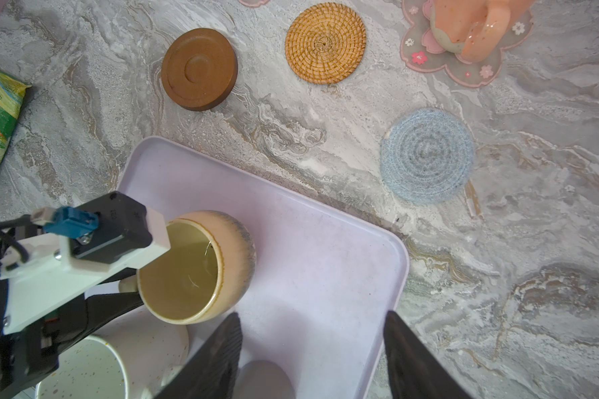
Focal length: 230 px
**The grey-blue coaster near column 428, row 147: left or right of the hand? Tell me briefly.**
Right, I think.

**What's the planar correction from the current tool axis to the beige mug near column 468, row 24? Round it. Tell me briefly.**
Adjust 16 cm to the right and 13 cm up.

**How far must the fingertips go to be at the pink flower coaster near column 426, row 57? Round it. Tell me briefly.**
The gap is 32 cm.

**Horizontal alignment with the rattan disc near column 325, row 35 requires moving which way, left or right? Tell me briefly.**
From what I can see, right.

